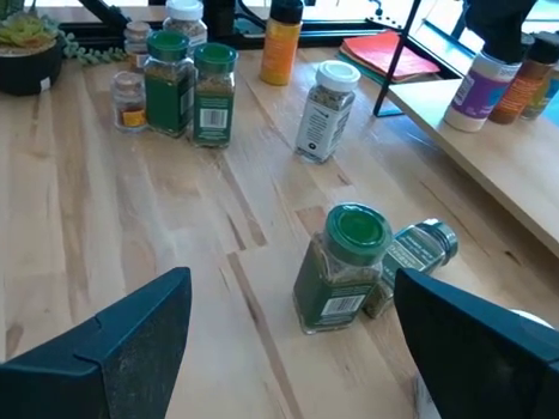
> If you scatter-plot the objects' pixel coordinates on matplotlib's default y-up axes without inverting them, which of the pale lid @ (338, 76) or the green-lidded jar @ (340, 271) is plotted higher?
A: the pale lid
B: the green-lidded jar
B: the green-lidded jar
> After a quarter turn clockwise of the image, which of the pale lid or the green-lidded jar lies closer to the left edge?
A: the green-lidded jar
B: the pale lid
A: the green-lidded jar
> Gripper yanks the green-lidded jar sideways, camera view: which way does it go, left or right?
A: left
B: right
A: left
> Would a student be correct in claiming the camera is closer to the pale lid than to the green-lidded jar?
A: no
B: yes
A: no
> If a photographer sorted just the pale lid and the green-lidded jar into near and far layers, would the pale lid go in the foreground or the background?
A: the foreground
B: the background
B: the background
